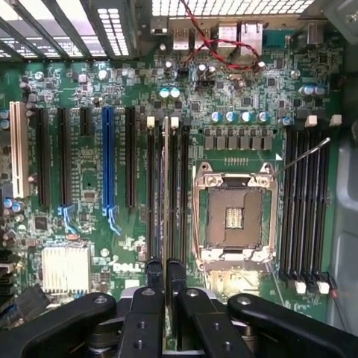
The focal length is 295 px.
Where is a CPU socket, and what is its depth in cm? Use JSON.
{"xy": [232, 217], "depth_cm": 27.1}
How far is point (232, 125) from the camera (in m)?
0.264
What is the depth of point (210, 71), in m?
0.249
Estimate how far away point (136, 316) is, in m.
0.090
